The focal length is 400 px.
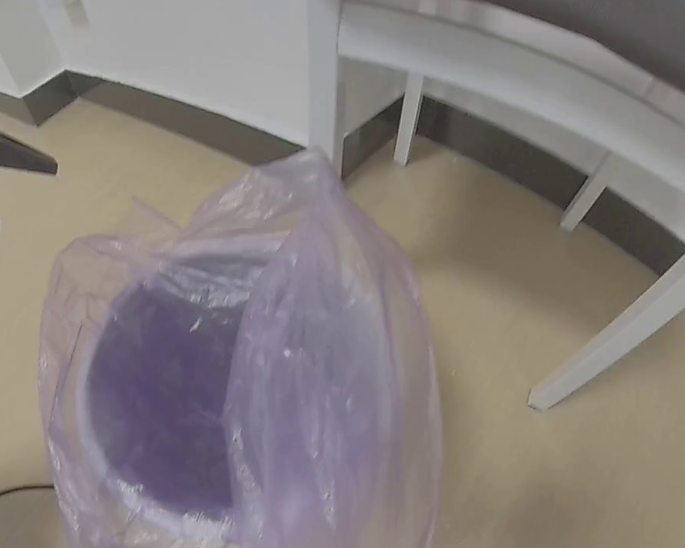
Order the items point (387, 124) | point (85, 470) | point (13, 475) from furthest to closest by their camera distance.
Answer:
point (387, 124) → point (13, 475) → point (85, 470)

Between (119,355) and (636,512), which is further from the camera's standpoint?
(636,512)

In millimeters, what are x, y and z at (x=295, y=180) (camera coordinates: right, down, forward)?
(-29, -62, 268)

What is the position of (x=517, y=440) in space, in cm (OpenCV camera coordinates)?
(23.9, 20.4, 48.1)

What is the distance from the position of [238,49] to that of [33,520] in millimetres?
737

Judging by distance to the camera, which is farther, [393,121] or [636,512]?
[393,121]

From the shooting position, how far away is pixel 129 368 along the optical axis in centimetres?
27.1

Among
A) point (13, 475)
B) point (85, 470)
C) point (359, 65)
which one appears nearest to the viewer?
point (85, 470)

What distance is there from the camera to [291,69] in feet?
1.892

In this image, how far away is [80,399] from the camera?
0.225m

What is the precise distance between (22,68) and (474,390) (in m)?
1.192

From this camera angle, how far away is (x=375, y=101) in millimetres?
710

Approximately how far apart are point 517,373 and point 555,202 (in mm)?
385

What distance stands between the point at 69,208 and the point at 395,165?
632 mm

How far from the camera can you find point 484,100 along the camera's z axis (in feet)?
2.392

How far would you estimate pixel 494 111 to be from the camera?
73.0cm

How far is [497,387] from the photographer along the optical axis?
0.526 m

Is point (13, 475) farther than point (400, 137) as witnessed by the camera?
No

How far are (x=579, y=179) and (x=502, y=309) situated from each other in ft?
1.017

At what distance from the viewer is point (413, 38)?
0.894 ft

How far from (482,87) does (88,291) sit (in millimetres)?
319

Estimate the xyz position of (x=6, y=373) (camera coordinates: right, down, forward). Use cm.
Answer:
(-51.7, 12.1, 47.3)

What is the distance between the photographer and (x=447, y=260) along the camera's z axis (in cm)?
65.3
